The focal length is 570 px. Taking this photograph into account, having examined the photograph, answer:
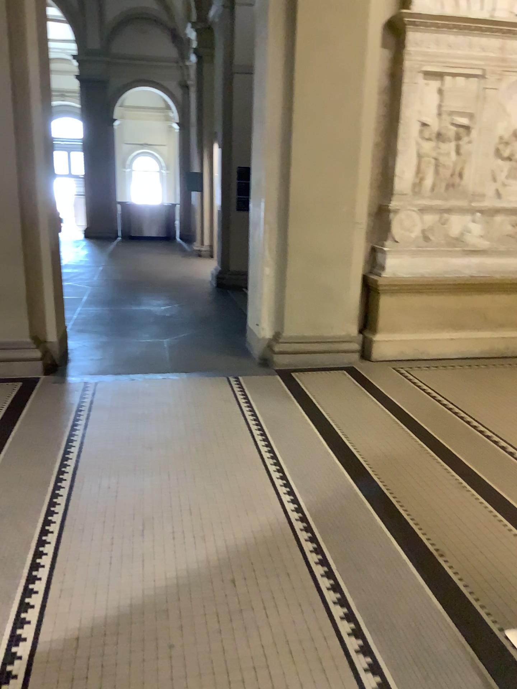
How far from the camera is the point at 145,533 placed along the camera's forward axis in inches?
101

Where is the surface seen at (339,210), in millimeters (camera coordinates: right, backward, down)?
(681, -4758, -1057)

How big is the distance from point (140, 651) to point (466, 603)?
1.21 meters

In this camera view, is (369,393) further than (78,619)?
Yes

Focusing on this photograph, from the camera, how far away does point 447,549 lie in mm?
2512

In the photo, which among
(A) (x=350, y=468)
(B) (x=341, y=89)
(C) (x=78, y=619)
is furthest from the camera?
(B) (x=341, y=89)

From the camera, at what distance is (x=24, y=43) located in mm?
4070

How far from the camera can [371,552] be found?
8.13ft

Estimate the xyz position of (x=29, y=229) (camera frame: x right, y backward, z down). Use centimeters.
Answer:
(-175, -439, -83)

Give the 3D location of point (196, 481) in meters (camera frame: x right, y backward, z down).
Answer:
(-0.32, -3.02, 0.77)

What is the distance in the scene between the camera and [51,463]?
10.4 feet

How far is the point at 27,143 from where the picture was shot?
426 centimetres

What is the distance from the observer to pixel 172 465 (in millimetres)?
3180

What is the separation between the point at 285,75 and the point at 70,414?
3084 mm

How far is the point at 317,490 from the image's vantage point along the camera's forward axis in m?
2.99

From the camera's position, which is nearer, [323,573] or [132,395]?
[323,573]

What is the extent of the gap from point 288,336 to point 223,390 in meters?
0.92

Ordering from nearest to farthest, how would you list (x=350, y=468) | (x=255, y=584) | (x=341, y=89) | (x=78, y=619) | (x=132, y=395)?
(x=78, y=619), (x=255, y=584), (x=350, y=468), (x=132, y=395), (x=341, y=89)

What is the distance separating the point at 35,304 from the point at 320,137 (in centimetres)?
263

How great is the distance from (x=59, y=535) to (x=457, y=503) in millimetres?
1916

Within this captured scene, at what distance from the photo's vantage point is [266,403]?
4.15 m

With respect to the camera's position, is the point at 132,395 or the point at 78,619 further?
the point at 132,395

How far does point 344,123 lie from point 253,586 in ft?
11.9
